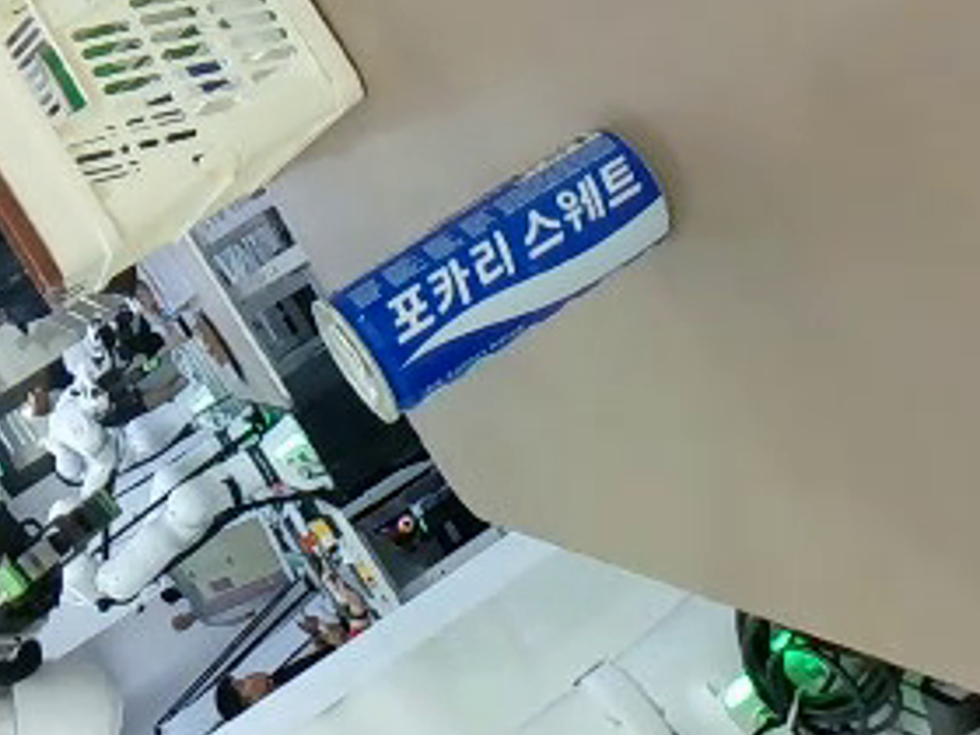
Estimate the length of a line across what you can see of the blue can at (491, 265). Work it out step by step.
True size: about 4.8 cm
Edge pixels: (459, 215), (530, 323)
Size in the image = sqrt((530 - 459)^2 + (323 - 215)^2) = 129 px
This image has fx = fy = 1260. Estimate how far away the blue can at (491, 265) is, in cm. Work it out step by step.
Depth = focal length * true size / size in the image = 1260 * 4.8 / 129 = 46.9 cm
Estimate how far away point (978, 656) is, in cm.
46.0
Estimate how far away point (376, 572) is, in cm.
332.5
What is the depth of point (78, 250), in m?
0.635
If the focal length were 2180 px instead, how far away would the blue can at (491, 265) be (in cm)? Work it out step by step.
Depth = focal length * true size / size in the image = 2180 * 4.8 / 129 = 81.1 cm
